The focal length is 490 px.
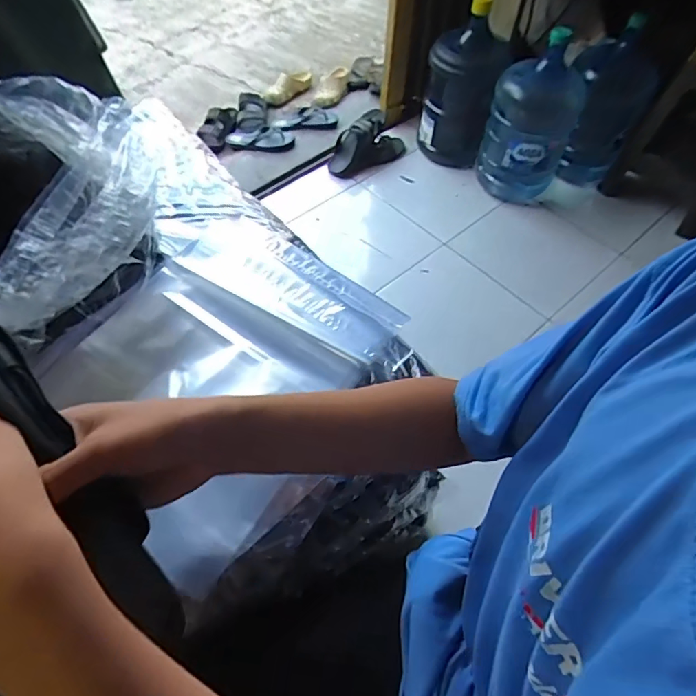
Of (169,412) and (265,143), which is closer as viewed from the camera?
(169,412)

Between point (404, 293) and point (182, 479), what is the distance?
4.212 feet

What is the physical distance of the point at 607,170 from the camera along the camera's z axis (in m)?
1.630

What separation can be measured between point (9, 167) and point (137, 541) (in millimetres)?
560

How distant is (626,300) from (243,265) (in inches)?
19.46

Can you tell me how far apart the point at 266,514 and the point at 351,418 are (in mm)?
208

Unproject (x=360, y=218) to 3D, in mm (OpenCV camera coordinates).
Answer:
(41, -437, 1661)

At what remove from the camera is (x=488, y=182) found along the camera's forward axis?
168.0cm

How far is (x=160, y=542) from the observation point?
470 mm

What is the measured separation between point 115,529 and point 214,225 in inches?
21.82

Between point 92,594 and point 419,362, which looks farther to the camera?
point 419,362

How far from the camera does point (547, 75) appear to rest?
140.5cm

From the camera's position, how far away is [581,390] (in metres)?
0.284

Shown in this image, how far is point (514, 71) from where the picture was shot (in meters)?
1.412

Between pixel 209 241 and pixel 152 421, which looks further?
pixel 209 241

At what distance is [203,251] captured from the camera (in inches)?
26.79

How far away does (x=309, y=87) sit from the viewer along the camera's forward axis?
80.85 inches

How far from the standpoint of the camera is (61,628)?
18.4cm

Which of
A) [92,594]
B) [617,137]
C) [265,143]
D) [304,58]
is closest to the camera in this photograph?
[92,594]

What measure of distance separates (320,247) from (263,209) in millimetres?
749

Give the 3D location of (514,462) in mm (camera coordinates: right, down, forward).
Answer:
(116, 80, 344)

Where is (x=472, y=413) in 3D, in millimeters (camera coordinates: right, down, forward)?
(94, 50, 372)

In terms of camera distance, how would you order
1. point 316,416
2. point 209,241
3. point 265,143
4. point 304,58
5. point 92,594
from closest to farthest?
point 92,594 → point 316,416 → point 209,241 → point 265,143 → point 304,58
